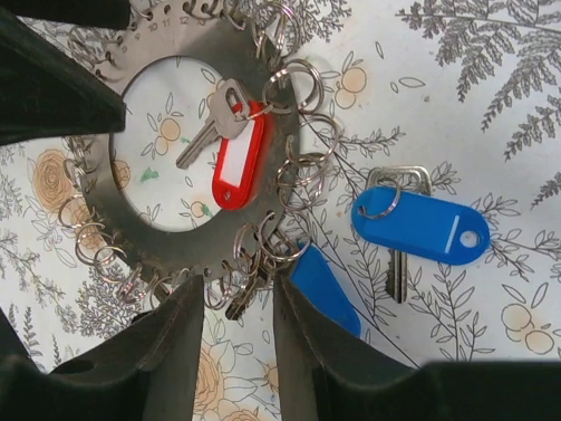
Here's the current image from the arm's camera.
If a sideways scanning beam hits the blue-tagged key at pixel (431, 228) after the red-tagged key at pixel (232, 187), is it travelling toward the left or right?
right

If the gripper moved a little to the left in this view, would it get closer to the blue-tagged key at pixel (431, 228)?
no

